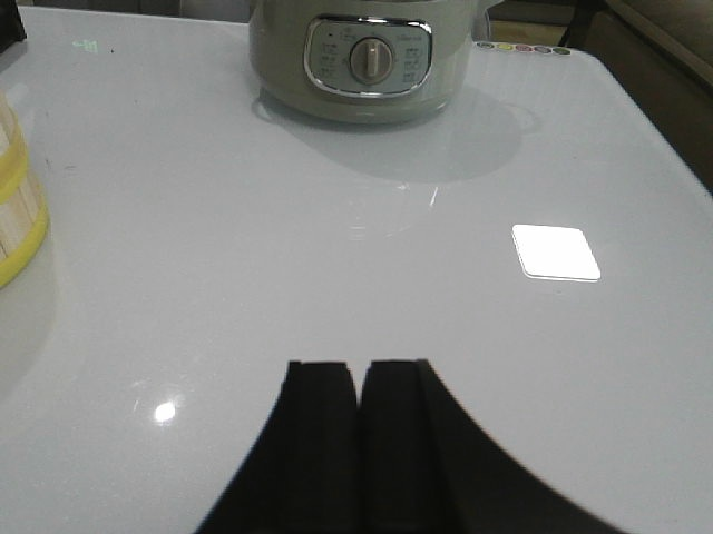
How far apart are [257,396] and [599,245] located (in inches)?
12.38

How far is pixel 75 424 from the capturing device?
1.012 feet

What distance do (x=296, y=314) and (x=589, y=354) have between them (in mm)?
202

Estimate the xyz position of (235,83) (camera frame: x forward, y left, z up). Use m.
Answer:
(0.649, 0.138, 0.200)

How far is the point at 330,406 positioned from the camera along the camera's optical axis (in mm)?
100

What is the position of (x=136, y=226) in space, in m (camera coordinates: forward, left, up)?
(0.440, 0.173, 0.022)

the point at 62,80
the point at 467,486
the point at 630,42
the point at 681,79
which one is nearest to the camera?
the point at 467,486

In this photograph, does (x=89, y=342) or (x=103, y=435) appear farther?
(x=89, y=342)

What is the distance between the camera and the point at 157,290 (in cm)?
39.0

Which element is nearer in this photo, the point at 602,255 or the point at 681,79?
the point at 602,255

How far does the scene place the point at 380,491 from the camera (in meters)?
0.084

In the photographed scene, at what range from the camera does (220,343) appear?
1.178 ft

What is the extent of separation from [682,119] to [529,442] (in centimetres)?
111.5

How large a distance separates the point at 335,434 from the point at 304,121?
1.743 feet

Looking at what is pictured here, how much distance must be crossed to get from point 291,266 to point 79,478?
0.194 metres

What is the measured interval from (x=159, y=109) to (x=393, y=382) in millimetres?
552

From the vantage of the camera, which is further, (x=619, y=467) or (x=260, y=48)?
(x=260, y=48)

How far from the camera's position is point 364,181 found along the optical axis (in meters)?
0.513

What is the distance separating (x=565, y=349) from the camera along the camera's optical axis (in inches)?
14.84

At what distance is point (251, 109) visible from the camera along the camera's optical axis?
1.982 ft

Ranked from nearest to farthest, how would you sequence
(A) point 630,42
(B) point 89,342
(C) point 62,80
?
(B) point 89,342, (C) point 62,80, (A) point 630,42

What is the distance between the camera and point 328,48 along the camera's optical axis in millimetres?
510

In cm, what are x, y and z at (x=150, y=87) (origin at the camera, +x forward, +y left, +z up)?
(62.4, 22.8, 18.9)
